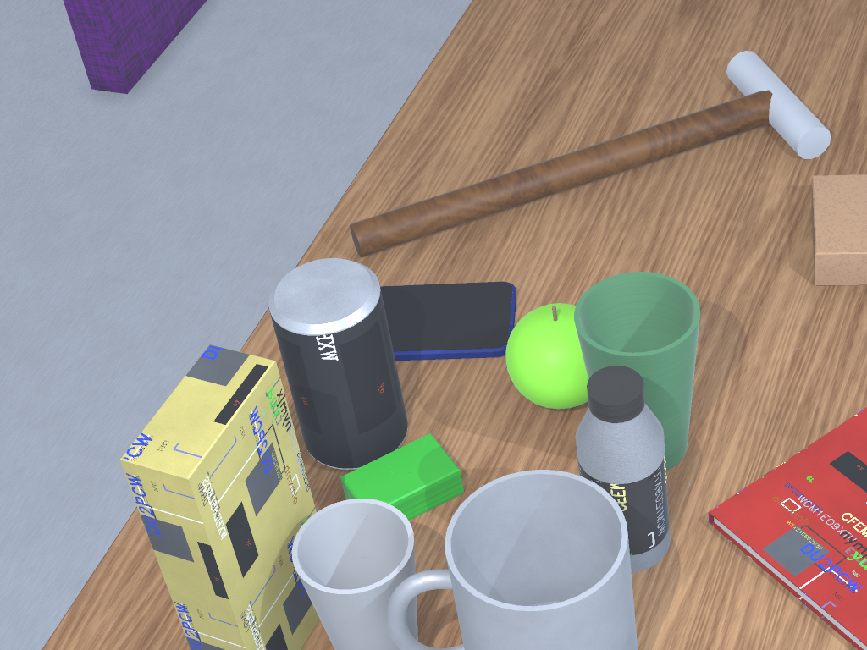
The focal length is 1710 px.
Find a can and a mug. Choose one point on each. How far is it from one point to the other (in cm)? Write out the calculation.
Can: pixel (339, 361), depth ≈ 99.1 cm
Mug: pixel (532, 564), depth ≈ 93.5 cm
Offset in the image plane ≈ 15.4 cm
Depth offset = 99.1 − 93.5 = 5.6 cm
Total distance = √(offset in the image plane² + depth offset²) = √(15.4² + 5.6²) = 16.4 cm
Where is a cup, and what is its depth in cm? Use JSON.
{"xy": [645, 327], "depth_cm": 101.3}
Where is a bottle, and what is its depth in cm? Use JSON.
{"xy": [627, 459], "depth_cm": 91.0}
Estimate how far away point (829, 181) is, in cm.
115.7
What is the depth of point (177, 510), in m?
0.835
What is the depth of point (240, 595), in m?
0.882
